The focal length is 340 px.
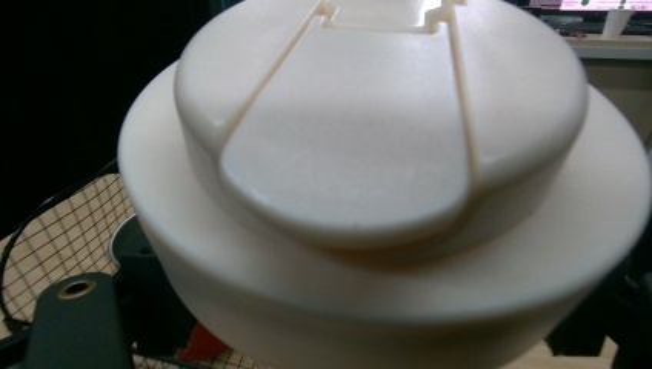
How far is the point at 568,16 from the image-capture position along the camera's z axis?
1.386m

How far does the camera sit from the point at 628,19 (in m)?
1.292

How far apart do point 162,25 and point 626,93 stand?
1.749 m

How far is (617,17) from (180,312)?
5.957 ft

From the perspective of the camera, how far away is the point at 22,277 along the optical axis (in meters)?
0.404

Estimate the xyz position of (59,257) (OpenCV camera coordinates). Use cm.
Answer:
(-34.7, 9.6, 43.2)

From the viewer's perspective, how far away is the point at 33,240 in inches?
18.14

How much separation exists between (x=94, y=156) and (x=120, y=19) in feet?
1.136

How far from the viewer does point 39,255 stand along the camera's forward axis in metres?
0.436

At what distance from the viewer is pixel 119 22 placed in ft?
2.688

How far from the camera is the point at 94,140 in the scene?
832 mm

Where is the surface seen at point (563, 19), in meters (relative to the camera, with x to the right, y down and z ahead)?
(1.001, -0.694, 1.394)

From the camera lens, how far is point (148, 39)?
89.6 cm

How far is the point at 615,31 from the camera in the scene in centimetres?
131.4

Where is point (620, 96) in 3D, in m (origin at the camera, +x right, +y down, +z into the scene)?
(1.225, -0.366, 1.378)
